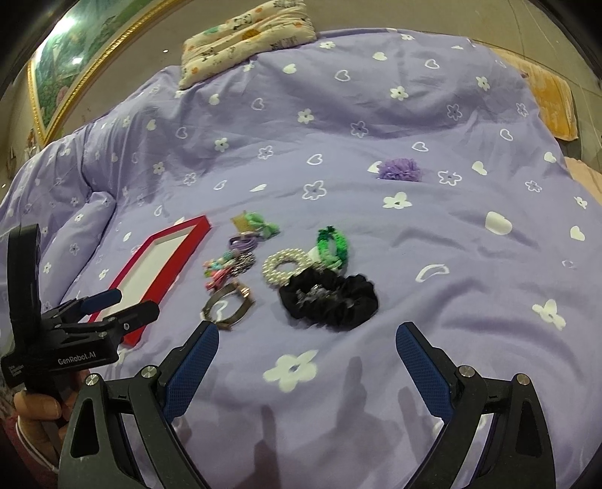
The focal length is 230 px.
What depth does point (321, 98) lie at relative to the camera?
0.473 metres

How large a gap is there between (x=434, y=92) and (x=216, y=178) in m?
0.602

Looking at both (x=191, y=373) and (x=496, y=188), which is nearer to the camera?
(x=191, y=373)

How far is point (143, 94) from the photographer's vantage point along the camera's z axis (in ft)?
1.686

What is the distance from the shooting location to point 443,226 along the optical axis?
0.807 ft

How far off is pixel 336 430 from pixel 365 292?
117 mm

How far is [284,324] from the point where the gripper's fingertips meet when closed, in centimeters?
9.3

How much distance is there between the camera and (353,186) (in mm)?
362

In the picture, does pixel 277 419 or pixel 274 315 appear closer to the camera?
pixel 277 419

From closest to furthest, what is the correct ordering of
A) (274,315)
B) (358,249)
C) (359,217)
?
(274,315) → (358,249) → (359,217)

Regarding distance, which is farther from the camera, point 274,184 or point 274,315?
point 274,184

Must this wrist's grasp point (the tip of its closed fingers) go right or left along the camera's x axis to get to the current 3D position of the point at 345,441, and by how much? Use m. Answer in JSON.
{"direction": "right", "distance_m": 0.025}

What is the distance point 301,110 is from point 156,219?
0.509 m

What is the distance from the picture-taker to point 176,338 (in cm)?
23.2

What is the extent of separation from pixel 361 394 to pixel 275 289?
15.7 centimetres

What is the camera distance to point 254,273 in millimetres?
293

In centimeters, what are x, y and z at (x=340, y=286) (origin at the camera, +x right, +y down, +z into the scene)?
(3.2, 2.6, 21.5)

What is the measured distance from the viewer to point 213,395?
0.515ft

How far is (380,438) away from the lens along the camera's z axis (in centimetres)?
11.2

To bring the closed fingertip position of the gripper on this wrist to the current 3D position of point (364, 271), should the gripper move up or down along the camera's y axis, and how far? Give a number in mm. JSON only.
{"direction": "up", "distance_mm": 23}

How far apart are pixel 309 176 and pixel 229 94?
0.385 metres

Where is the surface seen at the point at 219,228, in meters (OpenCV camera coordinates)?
(-0.164, -0.056, 0.416)

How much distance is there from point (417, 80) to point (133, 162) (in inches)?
35.51

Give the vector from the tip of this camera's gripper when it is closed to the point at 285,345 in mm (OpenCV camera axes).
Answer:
(-19, 39, 62)

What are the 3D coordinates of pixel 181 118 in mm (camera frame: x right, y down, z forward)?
(-371, -416, 524)

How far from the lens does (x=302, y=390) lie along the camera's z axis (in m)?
0.143

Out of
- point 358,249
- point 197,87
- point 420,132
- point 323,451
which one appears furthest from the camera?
point 197,87
